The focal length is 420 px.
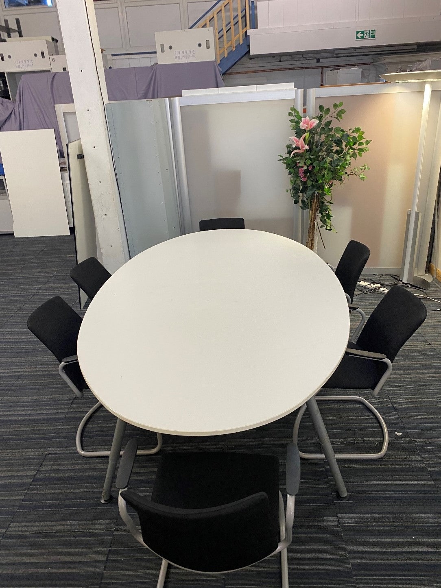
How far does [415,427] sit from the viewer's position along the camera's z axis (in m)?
2.38

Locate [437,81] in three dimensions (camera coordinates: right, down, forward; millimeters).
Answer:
(1828, -1790, 3521)

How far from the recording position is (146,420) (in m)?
1.38

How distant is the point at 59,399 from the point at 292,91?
10.4ft

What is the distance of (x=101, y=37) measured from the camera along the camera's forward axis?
824cm

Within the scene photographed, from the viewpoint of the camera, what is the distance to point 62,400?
9.11ft

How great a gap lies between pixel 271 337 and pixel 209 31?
581 cm

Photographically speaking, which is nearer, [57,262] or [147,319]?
[147,319]

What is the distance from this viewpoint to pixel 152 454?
229 centimetres

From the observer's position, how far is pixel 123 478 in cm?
140

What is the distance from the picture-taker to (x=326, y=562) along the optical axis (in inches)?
68.2

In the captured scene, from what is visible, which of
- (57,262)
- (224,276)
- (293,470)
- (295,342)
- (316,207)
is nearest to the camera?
(293,470)

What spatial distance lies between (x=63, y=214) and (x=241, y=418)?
467 cm

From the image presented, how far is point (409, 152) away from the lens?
3.79 meters

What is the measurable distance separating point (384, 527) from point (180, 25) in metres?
8.88

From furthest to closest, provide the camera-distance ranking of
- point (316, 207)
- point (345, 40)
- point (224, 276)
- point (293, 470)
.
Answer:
1. point (345, 40)
2. point (316, 207)
3. point (224, 276)
4. point (293, 470)

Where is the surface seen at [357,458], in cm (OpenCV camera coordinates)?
(72, 86, 219)

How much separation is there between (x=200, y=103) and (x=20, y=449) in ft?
10.3

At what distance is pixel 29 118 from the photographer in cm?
640

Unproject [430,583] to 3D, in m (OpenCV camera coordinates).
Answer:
(0.82, 1.13, 1.63)

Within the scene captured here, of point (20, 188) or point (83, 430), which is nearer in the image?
point (83, 430)

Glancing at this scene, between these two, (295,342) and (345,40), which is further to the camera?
(345,40)

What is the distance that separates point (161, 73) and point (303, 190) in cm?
362
